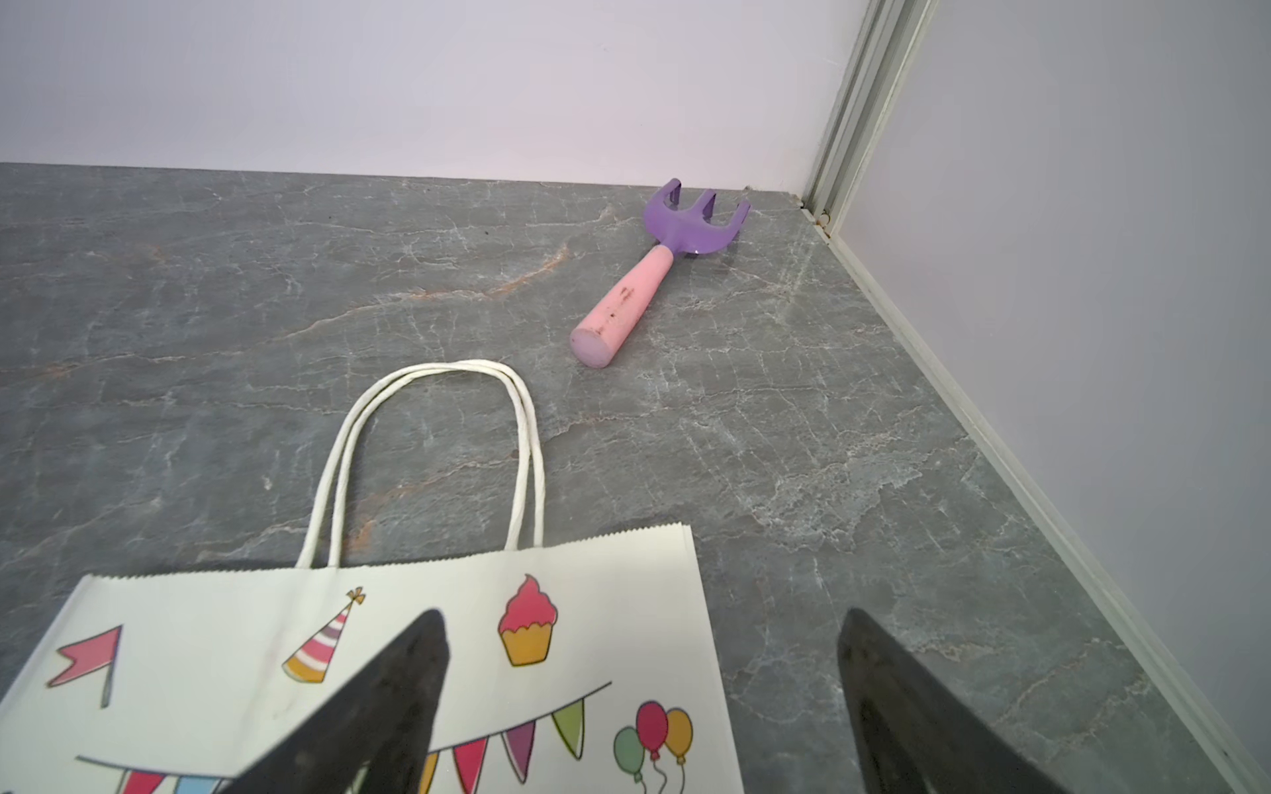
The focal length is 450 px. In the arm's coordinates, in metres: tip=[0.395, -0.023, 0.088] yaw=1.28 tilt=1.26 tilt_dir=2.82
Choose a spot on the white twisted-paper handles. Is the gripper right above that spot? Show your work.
White twisted-paper handles: at (447, 366)
Spot straight below the gripper: (625, 716)
Gap right in the image ≈ -0.100 m
Gap up in the image ≈ 0.146 m
Image right, in the arm's axes = (cos(yaw), sin(yaw)) = (cos(1.28), sin(1.28)) = (0.287, 0.958)
Image up, in the arm's axes = (-sin(yaw), cos(yaw)) = (-0.958, 0.287)
Move = gap right × image right + gap up × image up = -0.100 × (0.287, 0.958) + 0.146 × (-0.958, 0.287) = (-0.169, -0.054) m
Goal = tip + move = (0.395, -0.023) + (-0.169, -0.054) = (0.226, -0.077) m
Length of the move = √((-0.169)² + (-0.054)²) = 0.177 m
Lined up (within 0.02 m)? 0.177 ≥ 0.02, so no
